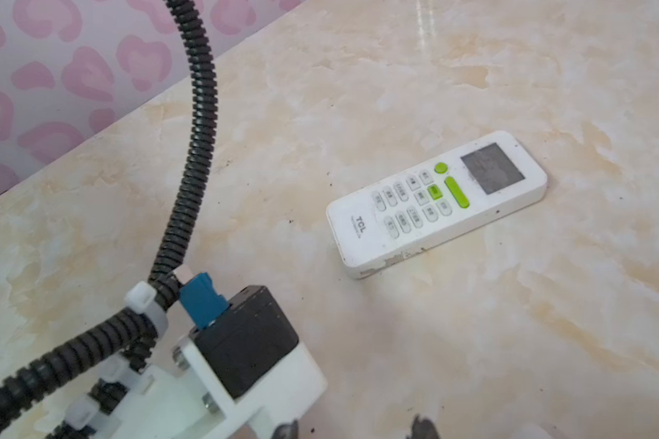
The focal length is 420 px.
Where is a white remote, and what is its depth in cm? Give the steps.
Location: (483, 181)
Endpoints: (336, 244), (532, 158)
Size in the image = √((532 - 336)² + (244 - 158)²) = 214 px
True size ≈ 13.9 cm
Depth = focal length × true size / size in the image = 420 × 13.9 / 214 = 27.3 cm
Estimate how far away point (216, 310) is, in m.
0.15
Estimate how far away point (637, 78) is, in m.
0.32
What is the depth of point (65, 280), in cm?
32.8
